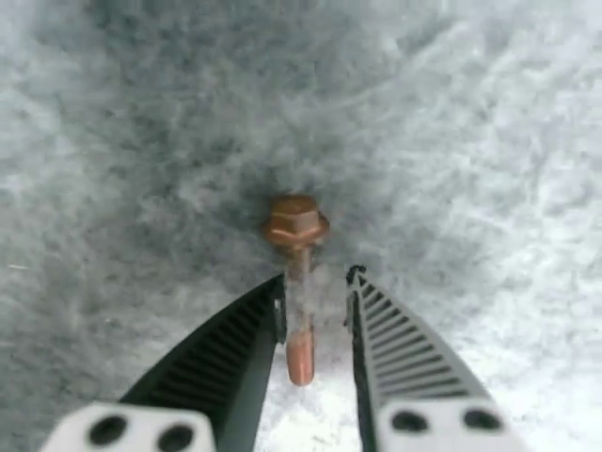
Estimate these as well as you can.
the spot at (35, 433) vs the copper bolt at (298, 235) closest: the copper bolt at (298, 235)
